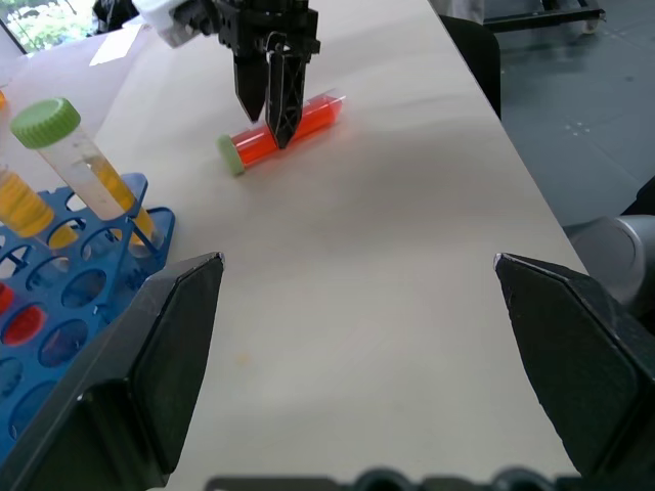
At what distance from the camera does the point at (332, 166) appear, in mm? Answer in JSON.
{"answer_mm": 323}

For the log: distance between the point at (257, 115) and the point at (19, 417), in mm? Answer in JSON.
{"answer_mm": 268}

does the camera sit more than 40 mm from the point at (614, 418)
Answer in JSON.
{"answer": true}

